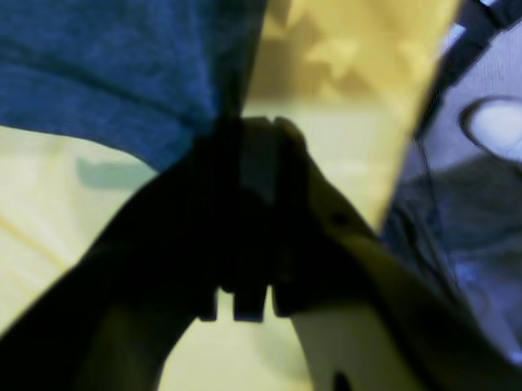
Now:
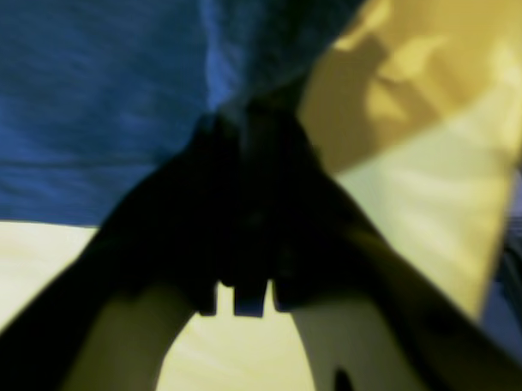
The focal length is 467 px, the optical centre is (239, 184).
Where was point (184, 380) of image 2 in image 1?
hidden
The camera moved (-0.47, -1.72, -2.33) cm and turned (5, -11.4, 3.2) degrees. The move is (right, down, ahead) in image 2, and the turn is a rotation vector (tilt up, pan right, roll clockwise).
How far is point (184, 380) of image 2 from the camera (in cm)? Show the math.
Match in image 1: hidden, so can't triangulate
Depth ≈ 25.6 cm
